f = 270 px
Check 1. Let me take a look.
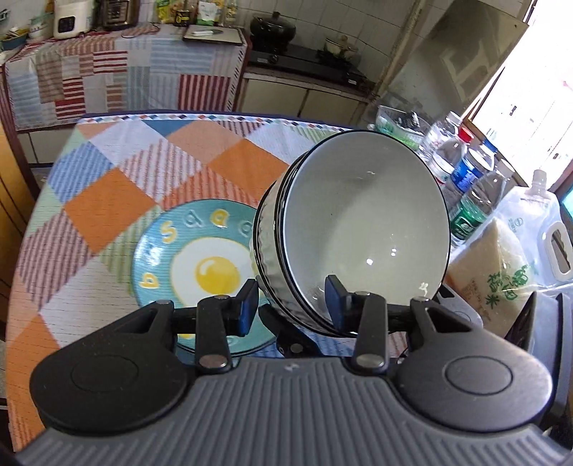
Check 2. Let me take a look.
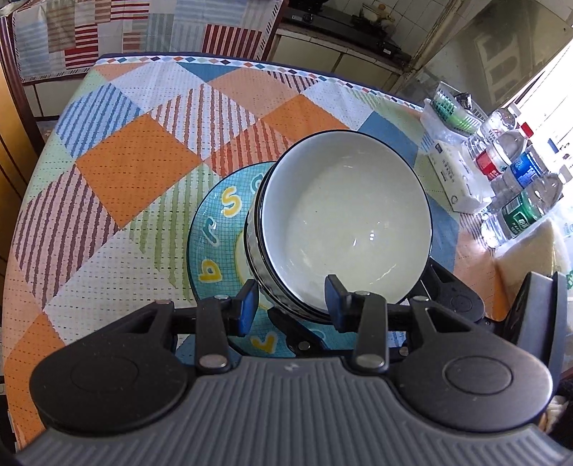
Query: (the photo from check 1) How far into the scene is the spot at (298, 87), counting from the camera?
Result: The spot at (298, 87) appears at a camera distance of 50.4 in.
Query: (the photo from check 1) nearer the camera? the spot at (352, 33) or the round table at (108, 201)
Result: From the camera's viewpoint, the closer of the spot at (352, 33) and the round table at (108, 201) is the round table at (108, 201).
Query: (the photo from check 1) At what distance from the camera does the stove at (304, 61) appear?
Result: The stove at (304, 61) sits 48.4 in from the camera.
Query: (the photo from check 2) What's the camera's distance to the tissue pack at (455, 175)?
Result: The distance from the camera to the tissue pack at (455, 175) comes out to 16.4 in.
